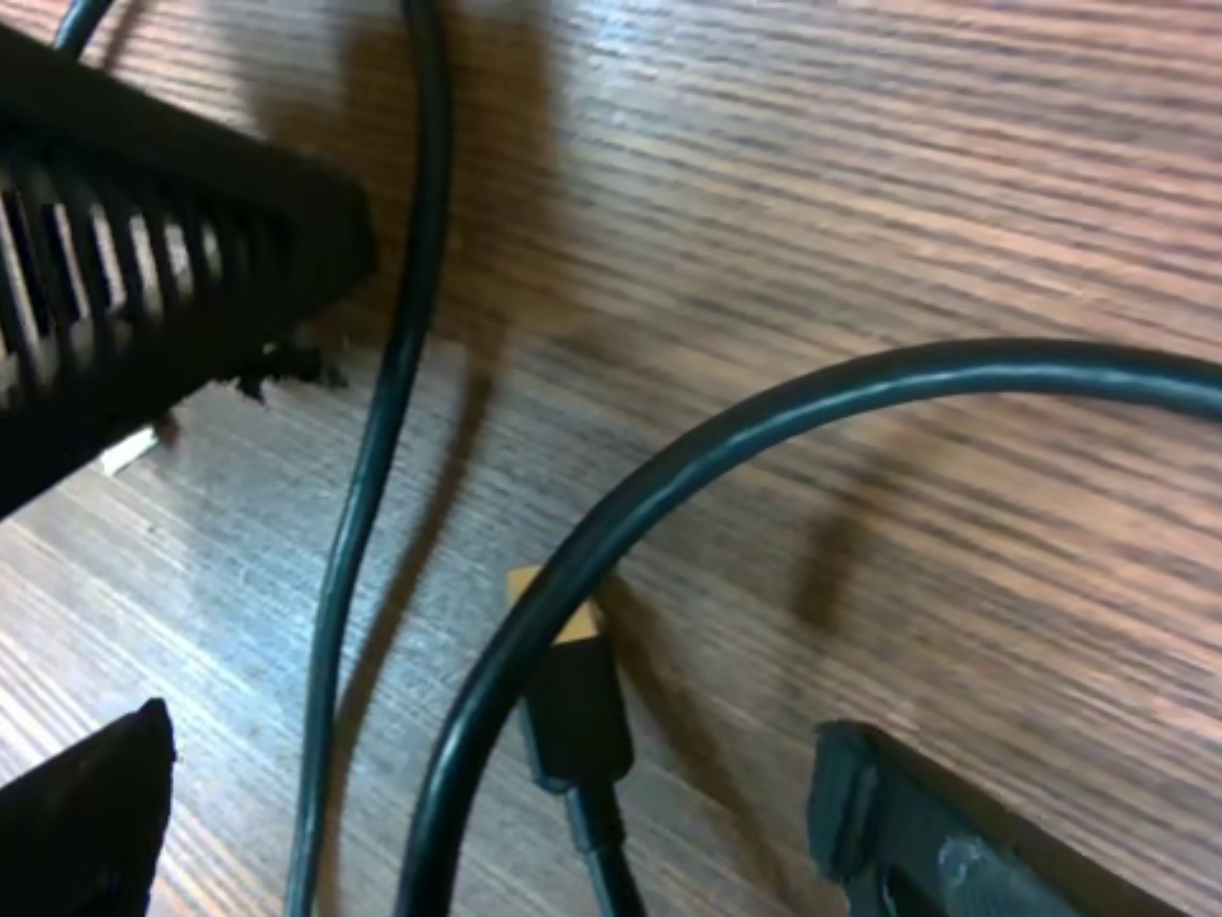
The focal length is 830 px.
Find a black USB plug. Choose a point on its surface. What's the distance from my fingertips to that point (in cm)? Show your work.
Where the fingertips would meet: at (502, 759), depth ≈ 9.5 cm
Black USB plug: at (576, 727), depth ≈ 11.5 cm
Ahead = object depth - fingertip depth = 11.5 - 9.5 = 2.0 cm
Right of the fingertips ≈ 1.0 cm
Down from the fingertips ≈ 0.3 cm
Total distance = sqrt(ahead^2 + right^2 + down^2) = sqrt(2.0^2 + 1.0^2 + 0.3^2) = 2.3 cm
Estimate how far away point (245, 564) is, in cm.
16.7
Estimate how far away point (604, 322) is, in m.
0.123
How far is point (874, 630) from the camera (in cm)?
10.8
